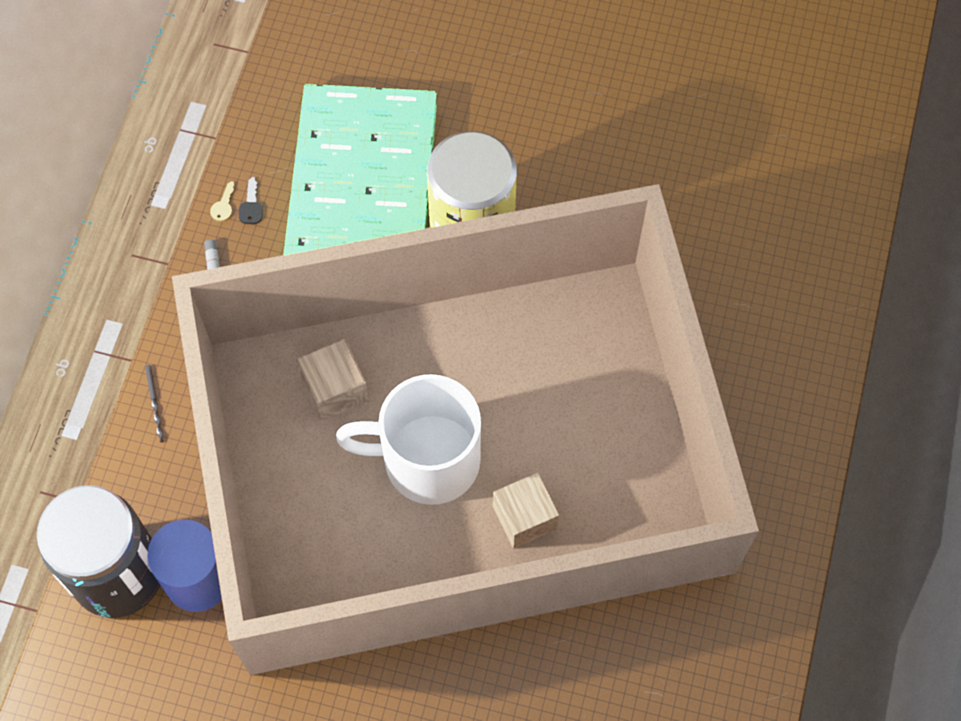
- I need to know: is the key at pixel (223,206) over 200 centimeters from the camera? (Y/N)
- N
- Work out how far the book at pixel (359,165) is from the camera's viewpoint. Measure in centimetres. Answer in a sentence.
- The depth is 147 centimeters.
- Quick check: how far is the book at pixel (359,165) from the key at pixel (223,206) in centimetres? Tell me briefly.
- Roughly 13 centimeters.
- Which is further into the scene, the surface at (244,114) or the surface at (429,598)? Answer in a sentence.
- The surface at (244,114) is the more distant one.
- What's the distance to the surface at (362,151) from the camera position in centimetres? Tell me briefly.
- Around 147 centimeters.
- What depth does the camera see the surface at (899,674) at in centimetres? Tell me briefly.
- Around 132 centimeters.
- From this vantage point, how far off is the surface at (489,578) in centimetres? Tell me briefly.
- 122 centimeters from the camera.
